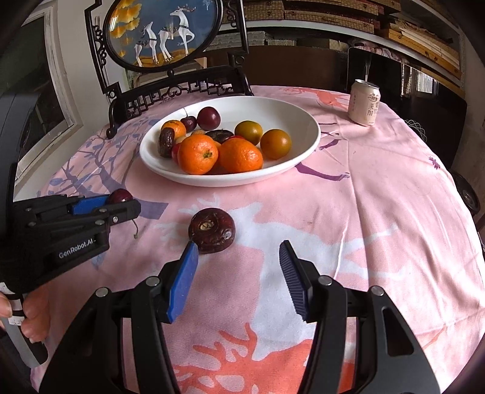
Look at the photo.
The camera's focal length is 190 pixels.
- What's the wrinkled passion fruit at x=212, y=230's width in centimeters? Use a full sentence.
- The real width of the wrinkled passion fruit at x=212, y=230 is roughly 3.9 cm.
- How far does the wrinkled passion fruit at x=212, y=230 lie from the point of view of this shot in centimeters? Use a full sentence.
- The camera's distance to the wrinkled passion fruit at x=212, y=230 comes out to 14.6 cm.
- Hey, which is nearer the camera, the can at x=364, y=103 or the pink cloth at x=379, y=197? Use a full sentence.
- Between the can at x=364, y=103 and the pink cloth at x=379, y=197, the one more in the foreground is the pink cloth.
